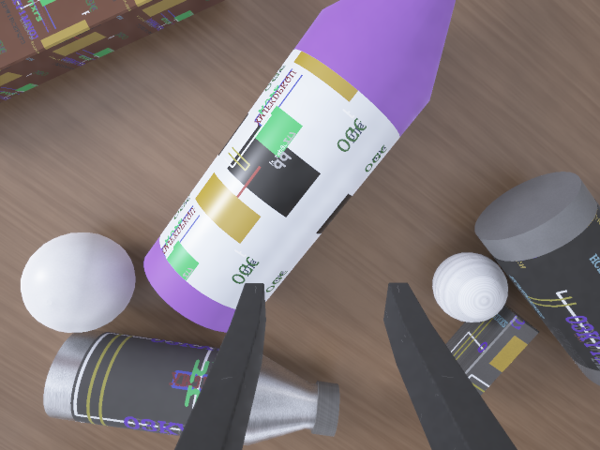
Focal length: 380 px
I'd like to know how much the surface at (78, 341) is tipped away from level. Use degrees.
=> Approximately 78 degrees
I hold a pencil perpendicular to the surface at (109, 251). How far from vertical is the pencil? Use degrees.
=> Approximately 83 degrees
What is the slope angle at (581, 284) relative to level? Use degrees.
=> Approximately 18 degrees
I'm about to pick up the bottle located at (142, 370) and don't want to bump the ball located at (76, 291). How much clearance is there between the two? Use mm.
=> Approximately 7mm
